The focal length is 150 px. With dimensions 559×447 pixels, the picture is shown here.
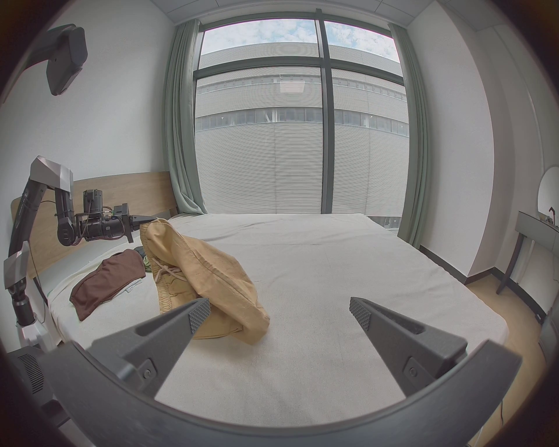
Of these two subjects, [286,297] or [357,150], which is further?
[357,150]

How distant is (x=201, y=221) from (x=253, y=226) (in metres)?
0.528

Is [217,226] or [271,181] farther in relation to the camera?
[271,181]

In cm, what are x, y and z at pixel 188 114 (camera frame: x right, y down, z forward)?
(-89.8, -107.4, 114.2)

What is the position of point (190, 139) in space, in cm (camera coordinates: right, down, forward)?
(-86.7, -81.8, 122.4)

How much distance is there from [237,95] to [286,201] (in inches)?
49.42

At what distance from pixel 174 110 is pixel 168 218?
44.20 inches

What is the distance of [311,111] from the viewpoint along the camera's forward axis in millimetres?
1311

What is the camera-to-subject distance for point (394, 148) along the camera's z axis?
4.174 ft

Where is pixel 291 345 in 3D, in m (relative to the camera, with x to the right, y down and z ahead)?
(0.027, 0.280, 0.287)

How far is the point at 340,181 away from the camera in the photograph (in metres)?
1.401

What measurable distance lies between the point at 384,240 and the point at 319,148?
1.096m

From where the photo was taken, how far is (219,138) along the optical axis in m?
1.366

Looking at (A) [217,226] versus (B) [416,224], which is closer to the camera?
(A) [217,226]

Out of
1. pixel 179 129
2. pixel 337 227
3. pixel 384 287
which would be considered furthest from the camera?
pixel 179 129

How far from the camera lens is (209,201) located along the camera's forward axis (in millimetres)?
1530

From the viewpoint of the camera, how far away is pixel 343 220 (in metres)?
1.206

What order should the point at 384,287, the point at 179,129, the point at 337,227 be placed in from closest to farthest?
the point at 384,287, the point at 337,227, the point at 179,129

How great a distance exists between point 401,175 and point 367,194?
0.497 metres

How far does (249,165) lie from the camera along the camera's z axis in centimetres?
145.3

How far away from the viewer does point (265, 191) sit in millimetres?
1526

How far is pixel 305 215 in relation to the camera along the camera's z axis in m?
1.381

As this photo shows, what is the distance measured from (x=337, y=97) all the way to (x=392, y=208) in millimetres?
1313
